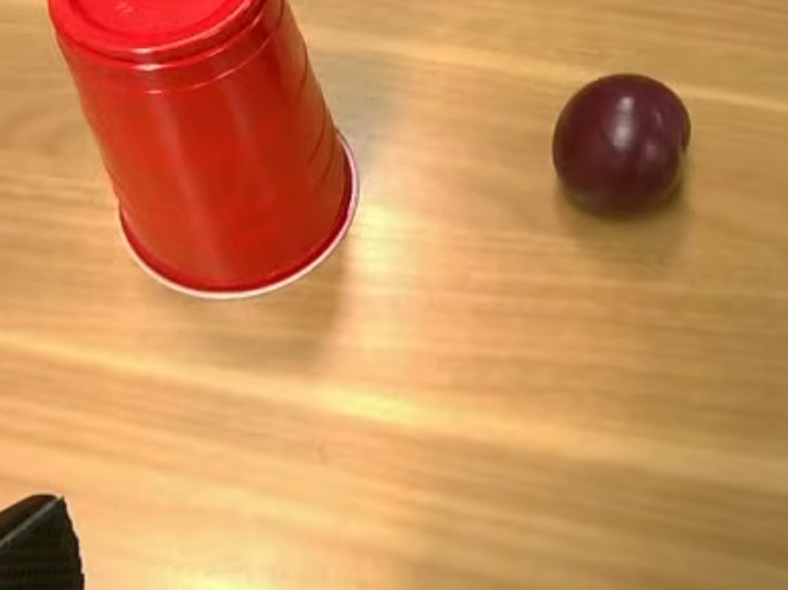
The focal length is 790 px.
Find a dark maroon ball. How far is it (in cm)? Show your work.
Position in the image: (619, 144)
Endpoints: (621, 73), (621, 215)
Apparent span = 215 − 73 = 142 px
True span ≈ 5.2 cm
Depth = focal length × true span / apparent span = 790 × 5.2 / 142 = 28.9 cm
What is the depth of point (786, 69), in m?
0.353
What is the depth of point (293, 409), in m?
0.277
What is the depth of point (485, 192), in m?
0.320
